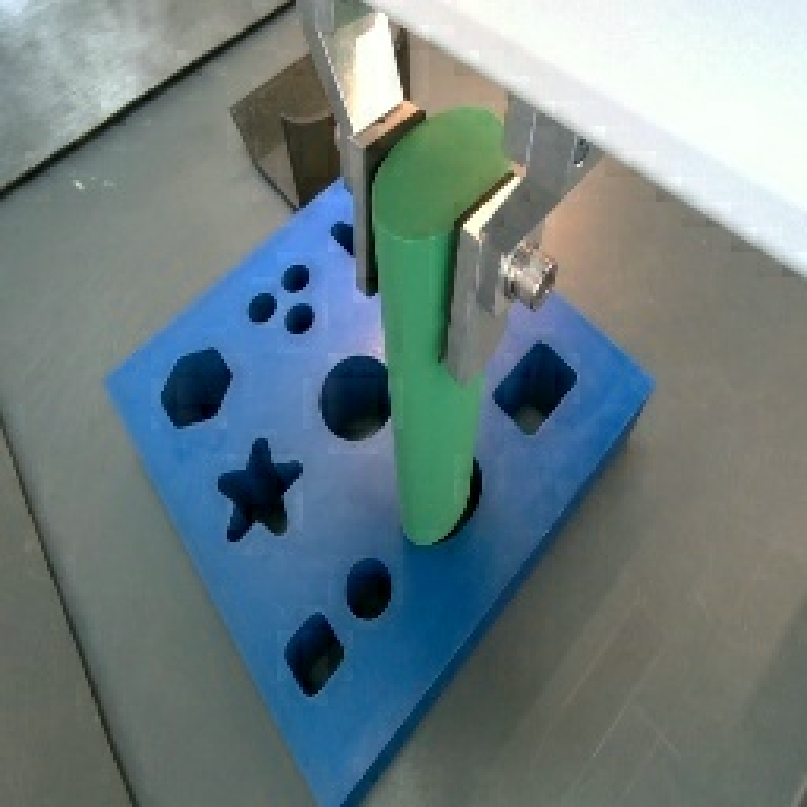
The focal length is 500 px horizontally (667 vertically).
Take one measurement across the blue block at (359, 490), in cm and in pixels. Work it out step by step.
Real size: about 23.7 cm
Edges: (155, 338), (506, 600)
Size in pixels = sqrt((506 - 155)^2 + (600 - 338)^2) = 438 px
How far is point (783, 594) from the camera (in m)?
0.266
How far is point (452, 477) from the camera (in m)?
0.201
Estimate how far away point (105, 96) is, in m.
0.490
